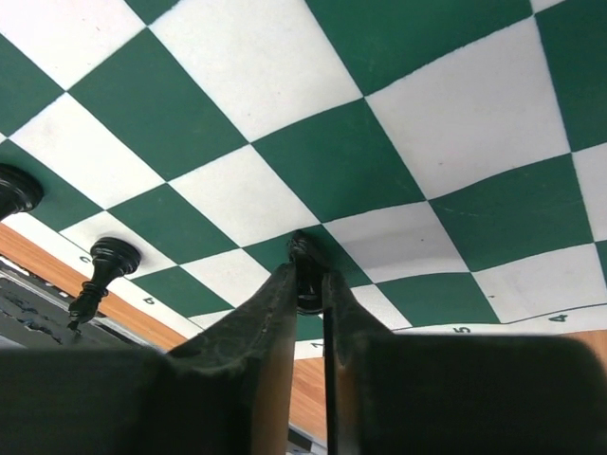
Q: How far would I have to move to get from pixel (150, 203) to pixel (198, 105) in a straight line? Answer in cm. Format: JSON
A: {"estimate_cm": 5.2}
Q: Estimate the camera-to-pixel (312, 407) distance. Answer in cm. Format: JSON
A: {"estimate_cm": 30.2}
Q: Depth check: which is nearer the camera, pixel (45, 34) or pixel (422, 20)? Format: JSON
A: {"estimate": "pixel (422, 20)"}
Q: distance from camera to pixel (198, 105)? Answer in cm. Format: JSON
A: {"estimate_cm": 10.9}
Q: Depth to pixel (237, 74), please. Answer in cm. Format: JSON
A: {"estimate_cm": 9.9}
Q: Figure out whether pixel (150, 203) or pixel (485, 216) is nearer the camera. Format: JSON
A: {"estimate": "pixel (485, 216)"}
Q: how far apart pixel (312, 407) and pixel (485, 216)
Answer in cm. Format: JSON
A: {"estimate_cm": 23.5}
